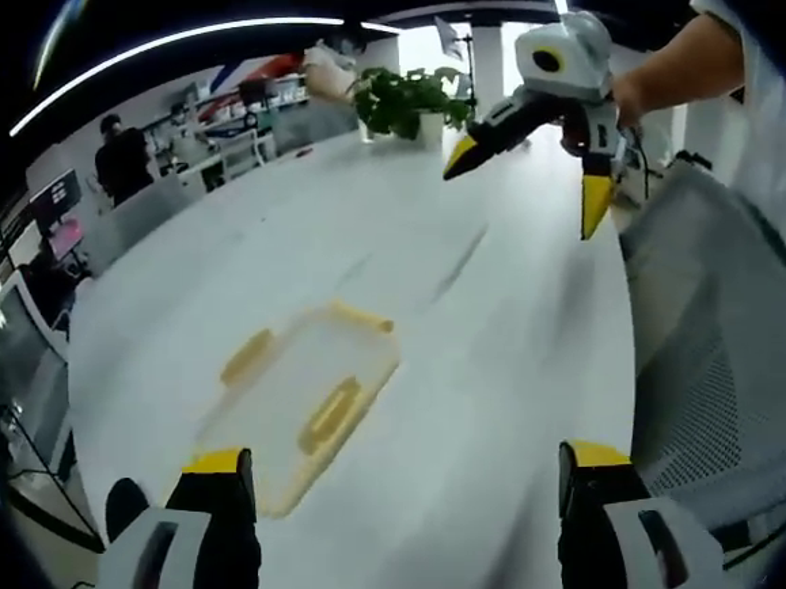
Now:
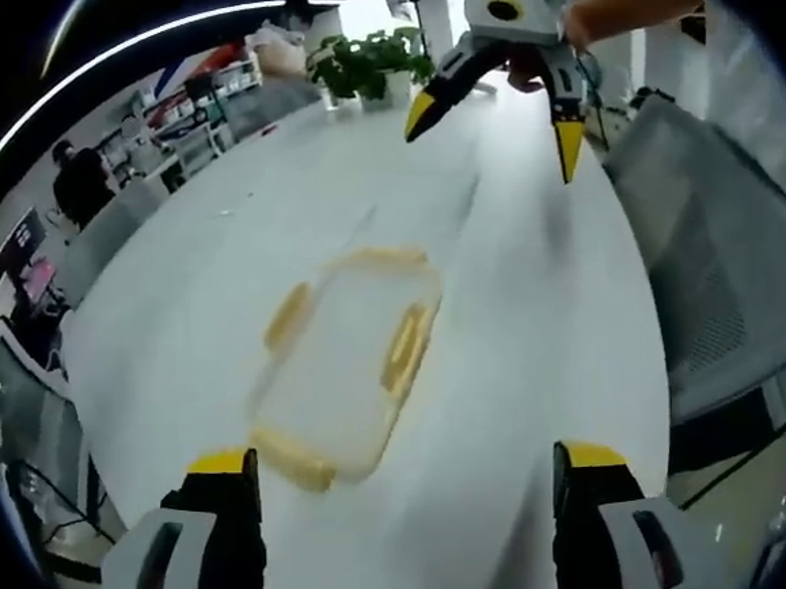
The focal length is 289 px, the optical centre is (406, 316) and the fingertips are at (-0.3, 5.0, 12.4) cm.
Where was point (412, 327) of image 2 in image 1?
[343, 400]
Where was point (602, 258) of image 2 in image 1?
[587, 340]
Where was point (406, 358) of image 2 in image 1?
[333, 426]
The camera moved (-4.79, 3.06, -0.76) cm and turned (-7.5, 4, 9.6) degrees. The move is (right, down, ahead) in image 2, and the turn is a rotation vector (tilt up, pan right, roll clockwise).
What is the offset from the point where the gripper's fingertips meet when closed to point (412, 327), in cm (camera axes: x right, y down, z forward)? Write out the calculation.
In image 1: (343, 400)
Lens distortion: small
Corrected for the turn = (343, 400) rotated by (7.5, -4, -9.6) degrees = (336, 372)
Disparity in x = 336 - 412 = -76 px
Pixels from centre = 336 - 406 = -70 px
Depth = (focal length × move right - pixels from centre × move ahead) / disparity = (289 × (-4.79) - (-70) × (-0.76)) / (-76) = (-1384.31 - 53.2) / (-76) = -1437.51 / (-76) = 18.9 cm
Right of the camera = (x - centre x) × depth / focal length = (412 - 406) × 18.9 / 289 = 0.4 cm
Down from the camera = (y - centre y) × depth / focal length = (327 - 316) × 18.9 / 289 = 0.7 cm
From the fingertips = (right, down, depth) - fingertips = (0.4, 0.7, 18.9) - (-0.3, 5.0, 12.4) = (0.7, -4.3, 6.5) cm
Would closing now pinch that exact spot? no
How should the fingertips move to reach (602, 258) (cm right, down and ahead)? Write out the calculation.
In image 1: (587, 340)
Lens distortion: too large to triangulate
Depth ≈ 23.4 cm
Right of the camera ≈ 19.3 cm
Down from the camera ≈ -5.7 cm
From the fingertips = (right, down, depth) - fingertips = (19.3, -5.7, 23.4) - (-0.3, 5.0, 12.4) = (19.6, -10.7, 11.0) cm
Would closing now pinch that exact spot? no
